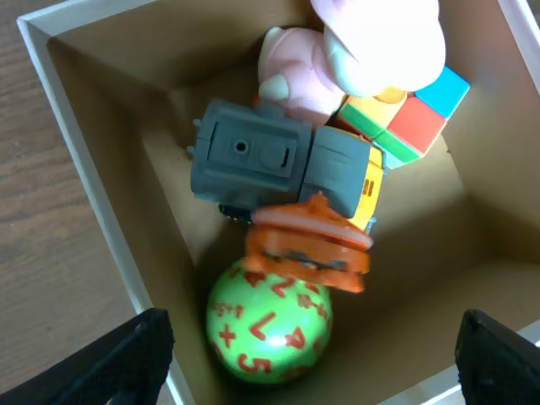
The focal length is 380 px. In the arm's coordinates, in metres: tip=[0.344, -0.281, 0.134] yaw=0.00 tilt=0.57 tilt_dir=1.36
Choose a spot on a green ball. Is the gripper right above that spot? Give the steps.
Green ball: pixel (271, 316)
Spot straight below the gripper: (283, 286)
Error right in the image: about -0.005 m
Error up in the image: about -0.013 m
Image right, in the arm's axes = (cos(yaw), sin(yaw)) = (cos(0.00), sin(0.00)) = (1.000, 0.000)
Image up, in the arm's axes = (-sin(yaw), cos(yaw)) = (0.000, 1.000)
Move = error right * image right + error up * image up = -0.005 * (1.000, 0.000) + (-0.013) * (0.000, 1.000) = (-0.005, -0.013) m
Target = tip + move = (0.344, -0.281) + (-0.005, -0.013) = (0.339, -0.294) m
Length of the move = sqrt((-0.005)^2 + (-0.013)^2) = 0.014 m
Lined up (within 0.02 m)? 0.014 < 0.02, so yes
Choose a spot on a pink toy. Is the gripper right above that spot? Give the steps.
Pink toy: pixel (376, 51)
Spot straight below the gripper: (283, 286)
Error right in the image: about 0.034 m
Error up in the image: about 0.098 m
Image right, in the arm's axes = (cos(yaw), sin(yaw)) = (cos(0.00), sin(0.00)) = (1.000, 0.000)
Image up, in the arm's axes = (-sin(yaw), cos(yaw)) = (0.000, 1.000)
Move = error right * image right + error up * image up = 0.034 * (1.000, 0.000) + 0.098 * (0.000, 1.000) = (0.034, 0.098) m
Target = tip + move = (0.344, -0.281) + (0.034, 0.098) = (0.378, -0.183) m
Length of the move = sqrt(0.034^2 + 0.098^2) = 0.104 m
Lined up (within 0.02 m)? 0.104 >= 0.02, so no
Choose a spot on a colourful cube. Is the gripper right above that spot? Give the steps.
Colourful cube: pixel (442, 94)
Spot straight below the gripper: (283, 286)
Error right in the image: about 0.081 m
Error up in the image: about 0.098 m
Image right, in the arm's axes = (cos(yaw), sin(yaw)) = (cos(0.00), sin(0.00)) = (1.000, 0.000)
Image up, in the arm's axes = (-sin(yaw), cos(yaw)) = (0.000, 1.000)
Move = error right * image right + error up * image up = 0.081 * (1.000, 0.000) + 0.098 * (0.000, 1.000) = (0.081, 0.098) m
Target = tip + move = (0.344, -0.281) + (0.081, 0.098) = (0.425, -0.183) m
Length of the move = sqrt(0.081^2 + 0.098^2) = 0.127 m
Lined up (within 0.02 m)? 0.127 >= 0.02, so no
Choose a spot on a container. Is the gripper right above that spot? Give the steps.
Container: pixel (502, 233)
Spot straight below the gripper: (283, 286)
Error right in the image: about 0.137 m
Error up in the image: about 0.026 m
Image right, in the arm's axes = (cos(yaw), sin(yaw)) = (cos(0.00), sin(0.00)) = (1.000, 0.000)
Image up, in the arm's axes = (-sin(yaw), cos(yaw)) = (0.000, 1.000)
Move = error right * image right + error up * image up = 0.137 * (1.000, 0.000) + 0.026 * (0.000, 1.000) = (0.137, 0.026) m
Target = tip + move = (0.344, -0.281) + (0.137, 0.026) = (0.481, -0.255) m
Length of the move = sqrt(0.137^2 + 0.026^2) = 0.139 m
Lined up (within 0.02 m)? 0.139 >= 0.02, so no
